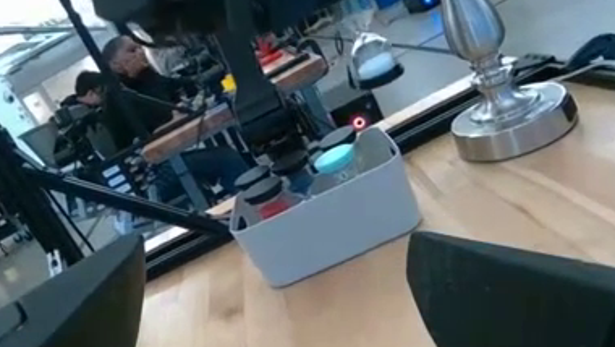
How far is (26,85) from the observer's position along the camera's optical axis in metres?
4.25

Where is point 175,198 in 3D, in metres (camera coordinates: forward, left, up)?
(2.056, 0.530, -0.101)

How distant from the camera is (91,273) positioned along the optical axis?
0.262 feet

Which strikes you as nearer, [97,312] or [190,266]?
[97,312]

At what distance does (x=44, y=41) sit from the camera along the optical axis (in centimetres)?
429.8

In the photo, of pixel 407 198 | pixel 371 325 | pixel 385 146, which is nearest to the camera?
pixel 371 325

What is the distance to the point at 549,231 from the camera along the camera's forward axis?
1.525ft

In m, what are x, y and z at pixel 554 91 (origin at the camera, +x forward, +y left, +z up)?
(0.618, -0.268, 0.090)

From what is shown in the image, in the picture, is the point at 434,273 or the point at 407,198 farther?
the point at 407,198

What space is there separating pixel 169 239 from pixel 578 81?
60.1cm

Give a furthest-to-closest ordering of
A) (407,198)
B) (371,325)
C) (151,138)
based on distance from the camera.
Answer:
(151,138) → (407,198) → (371,325)

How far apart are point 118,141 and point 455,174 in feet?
5.56

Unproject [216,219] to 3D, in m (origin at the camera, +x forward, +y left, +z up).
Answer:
(0.774, 0.138, -0.069)

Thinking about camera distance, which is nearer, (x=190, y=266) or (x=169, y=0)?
(x=169, y=0)

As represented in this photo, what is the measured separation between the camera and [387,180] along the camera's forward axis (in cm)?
53.3

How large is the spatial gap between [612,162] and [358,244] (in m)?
0.24

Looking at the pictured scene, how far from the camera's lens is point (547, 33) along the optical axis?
148.32 inches

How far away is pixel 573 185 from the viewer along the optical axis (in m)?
0.51

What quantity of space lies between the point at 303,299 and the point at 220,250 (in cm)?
24.2

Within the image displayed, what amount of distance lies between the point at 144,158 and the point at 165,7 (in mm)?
1610

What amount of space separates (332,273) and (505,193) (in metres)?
0.19

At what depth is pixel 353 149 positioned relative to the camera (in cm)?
56.9

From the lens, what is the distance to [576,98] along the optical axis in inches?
26.40
